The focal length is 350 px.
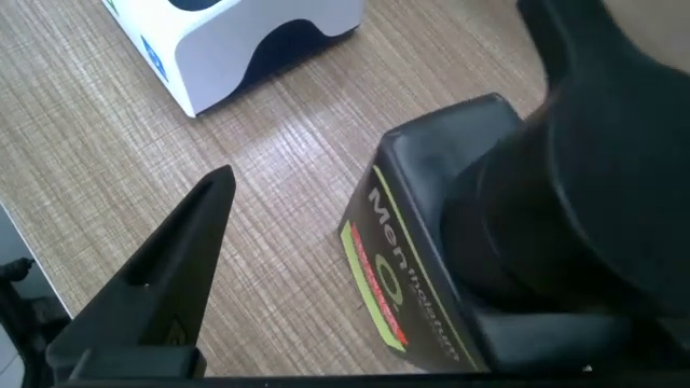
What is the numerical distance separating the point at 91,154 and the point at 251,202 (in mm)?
83

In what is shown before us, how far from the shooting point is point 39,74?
0.182 metres

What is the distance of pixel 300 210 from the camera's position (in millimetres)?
178

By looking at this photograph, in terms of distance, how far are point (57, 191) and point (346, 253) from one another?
0.141 metres

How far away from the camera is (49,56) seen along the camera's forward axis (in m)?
0.186

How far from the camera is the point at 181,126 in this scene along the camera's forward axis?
184 mm

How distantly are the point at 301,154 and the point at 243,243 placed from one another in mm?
55

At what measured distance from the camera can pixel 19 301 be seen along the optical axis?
0.154 m

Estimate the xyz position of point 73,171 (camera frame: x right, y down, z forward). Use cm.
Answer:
(-13.2, -1.0, 16.9)

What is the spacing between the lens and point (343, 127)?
0.196 meters

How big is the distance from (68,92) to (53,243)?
3.14 inches

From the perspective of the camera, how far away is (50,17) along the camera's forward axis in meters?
0.193

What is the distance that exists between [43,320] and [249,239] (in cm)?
9.6

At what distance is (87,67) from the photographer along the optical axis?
0.187 m

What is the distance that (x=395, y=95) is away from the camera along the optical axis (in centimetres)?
20.7

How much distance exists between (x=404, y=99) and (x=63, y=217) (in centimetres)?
18.5

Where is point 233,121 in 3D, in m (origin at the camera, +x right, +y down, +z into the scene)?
(-0.060, -0.038, 0.189)

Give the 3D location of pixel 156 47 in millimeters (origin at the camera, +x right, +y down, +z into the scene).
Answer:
(-82, -63, 153)
